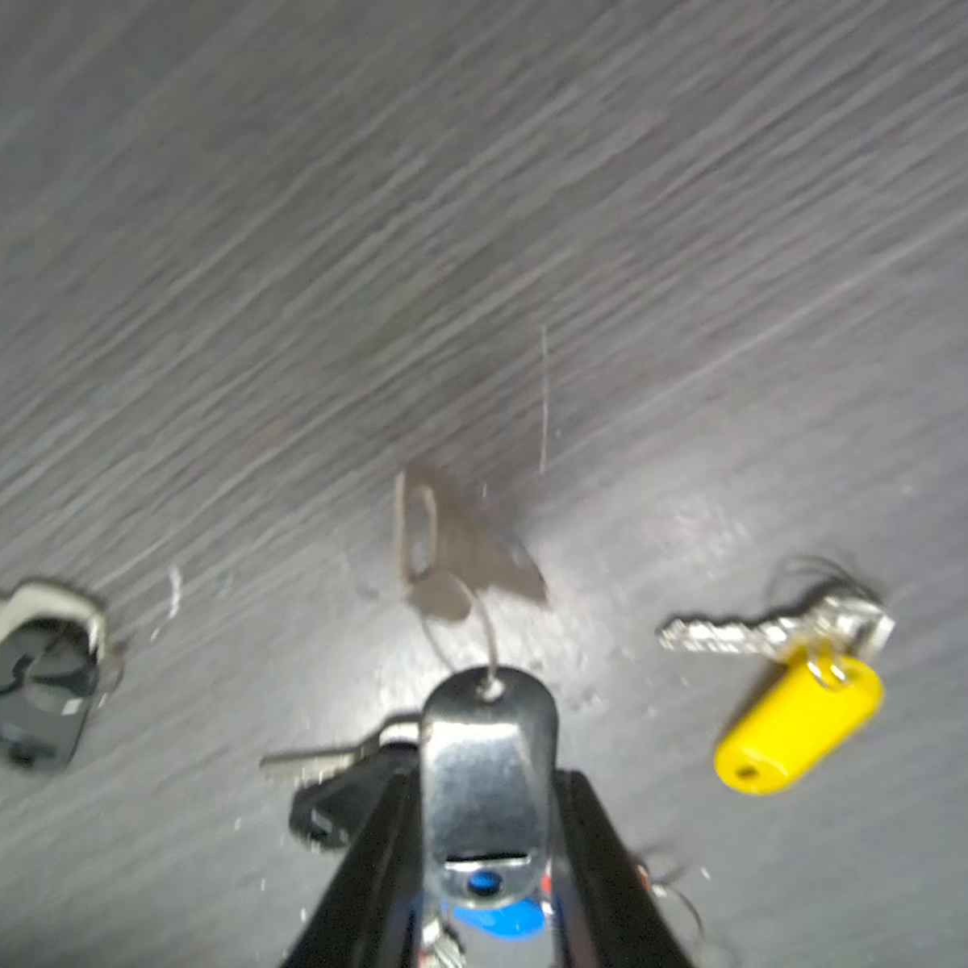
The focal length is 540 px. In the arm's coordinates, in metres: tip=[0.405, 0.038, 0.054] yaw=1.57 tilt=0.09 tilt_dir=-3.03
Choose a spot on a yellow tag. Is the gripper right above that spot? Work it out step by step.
Yellow tag: at (802, 720)
Where the gripper would land: (505, 796)
Gap right in the image ≈ 0.074 m
Gap up in the image ≈ -0.018 m (measured in the arm's xy plane; from this camera angle, the point appears above the landing spot)
Image right, in the arm's axes = (cos(yaw), sin(yaw)) = (cos(1.57), sin(1.57)) = (0.001, 1.000)
Image up, in the arm's axes = (-sin(yaw), cos(yaw)) = (-1.000, 0.001)
Move = gap right * image right + gap up * image up = 0.074 * (0.001, 1.000) + (-0.018) * (-1.000, 0.001) = (0.018, 0.074) m
Goal = tip + move = (0.405, 0.038) + (0.018, 0.074) = (0.423, 0.112) m
Distance to move = sqrt(0.018^2 + 0.074^2) = 0.076 m
Lined up (within 0.02 m)? 0.076 >= 0.02, so no
